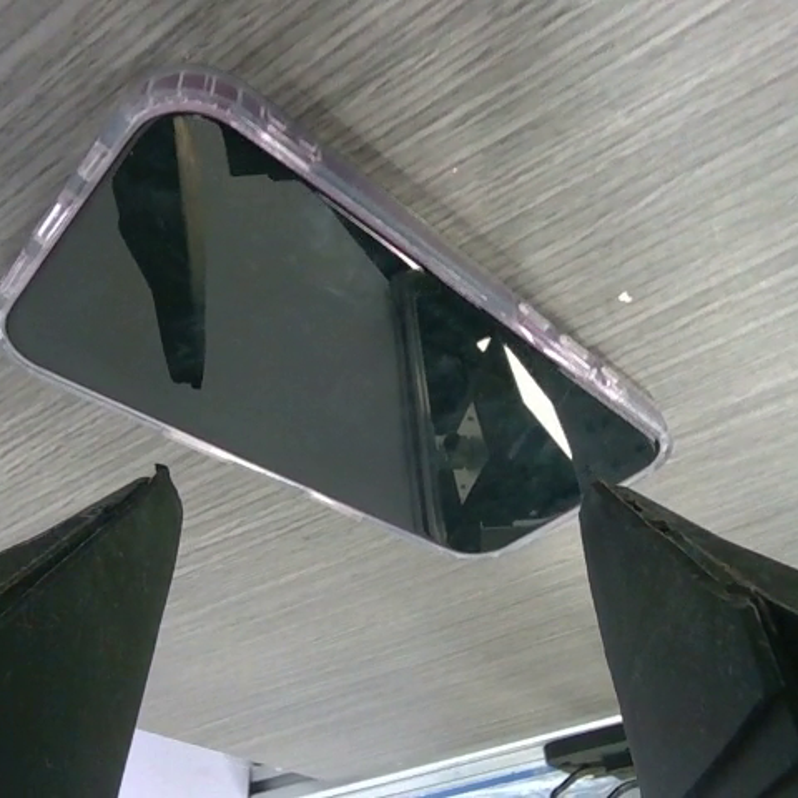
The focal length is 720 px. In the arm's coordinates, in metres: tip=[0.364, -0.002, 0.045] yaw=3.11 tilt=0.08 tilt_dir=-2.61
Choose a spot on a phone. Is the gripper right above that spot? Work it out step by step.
Phone: pixel (235, 298)
Going straight down, the gripper lands at: (377, 405)
Offset right in the picture ≈ -0.027 m
Offset up in the picture ≈ 0.033 m
Picture right, in the arm's axes = (cos(yaw), sin(yaw)) = (cos(3.11), sin(3.11)) = (-1.000, 0.032)
Picture up, in the arm's axes = (-sin(yaw), cos(yaw)) = (-0.032, -1.000)
Move = offset right × picture right + offset up × picture up = -0.027 × (-1.000, 0.032) + 0.033 × (-0.032, -1.000) = (0.026, -0.034) m
Goal = tip + move = (0.364, -0.002) + (0.026, -0.034) = (0.390, -0.036) m
Length of the move = √(0.026² + (-0.034)²) = 0.043 m
Lined up (within 0.02 m)? 0.043 ≥ 0.02, so no
